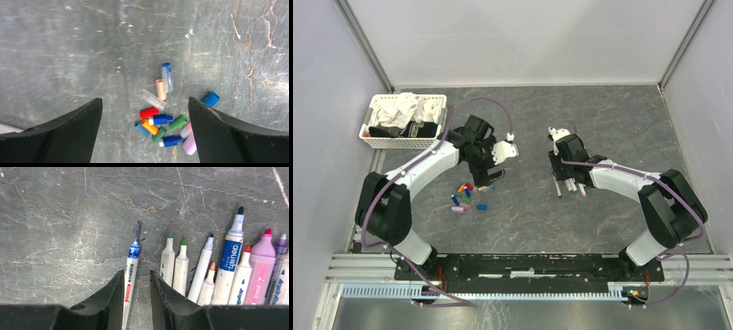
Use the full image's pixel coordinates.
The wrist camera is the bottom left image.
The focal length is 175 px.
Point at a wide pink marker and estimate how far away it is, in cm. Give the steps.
Location: (261, 274)
Endpoints: (251, 265), (272, 268)
Apparent size = √((272 - 251)² + (268 - 265)²) = 21 px
Real size ≈ 1.9 cm
Depth = focal length × real size / apparent size = 175 × 1.9 / 21 = 15.8 cm
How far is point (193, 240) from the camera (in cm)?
16.9
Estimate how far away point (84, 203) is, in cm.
16.7
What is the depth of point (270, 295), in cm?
16.8
